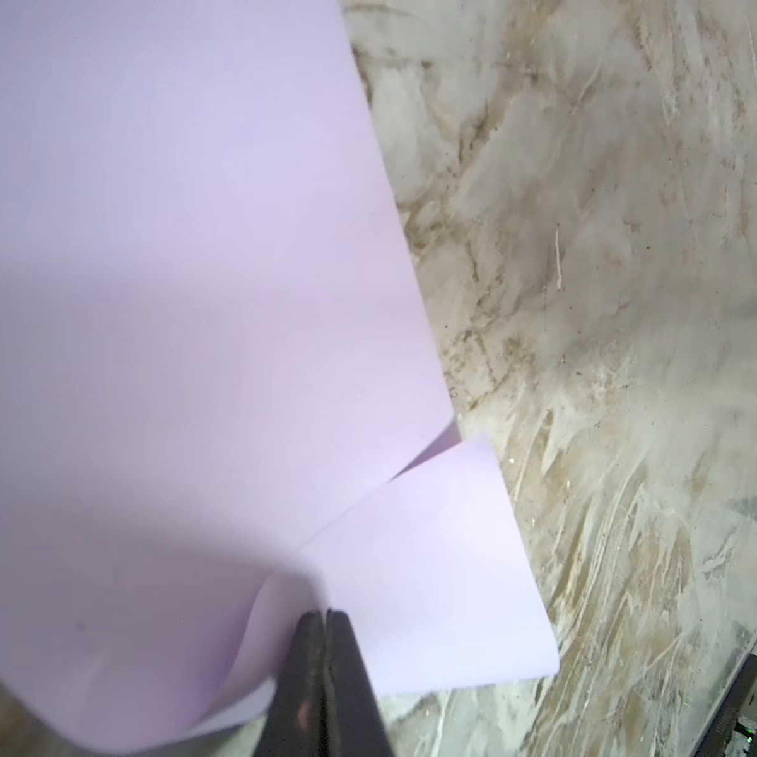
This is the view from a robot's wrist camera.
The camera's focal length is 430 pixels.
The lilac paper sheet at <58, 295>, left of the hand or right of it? left
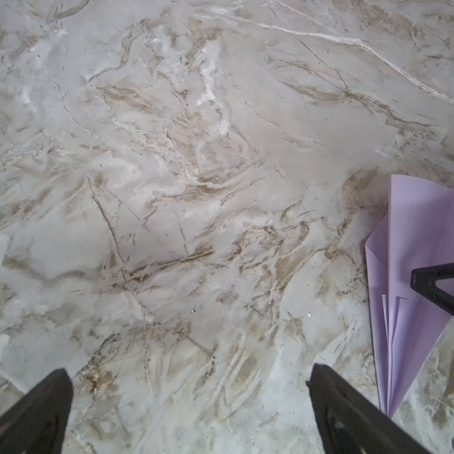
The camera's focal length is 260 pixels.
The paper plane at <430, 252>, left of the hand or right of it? right
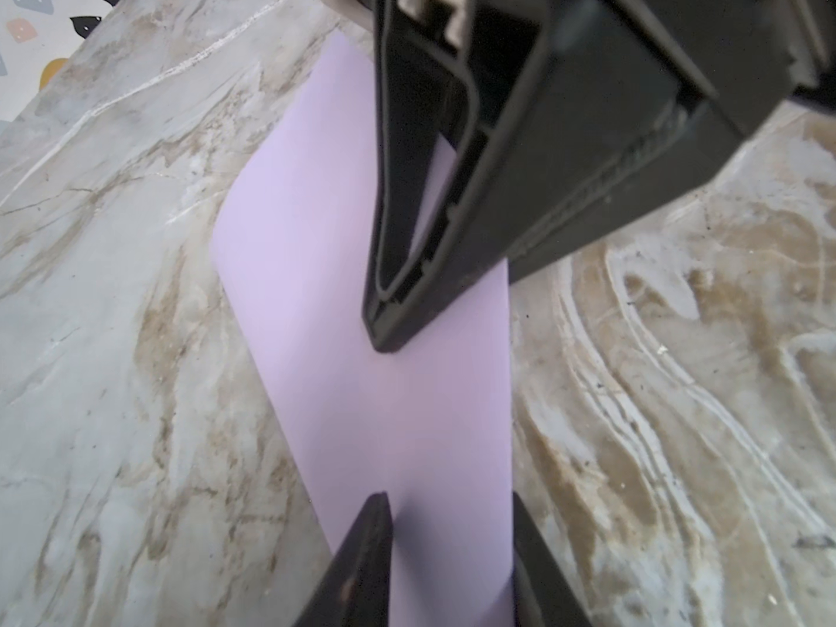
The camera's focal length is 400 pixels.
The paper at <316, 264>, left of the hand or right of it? left
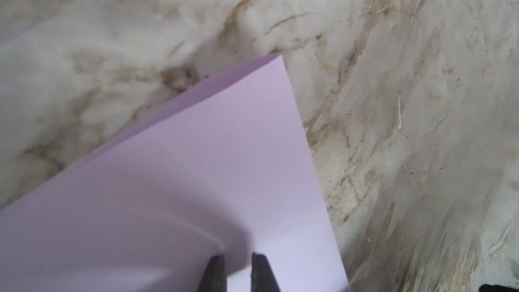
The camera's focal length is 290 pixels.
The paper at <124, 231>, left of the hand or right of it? left
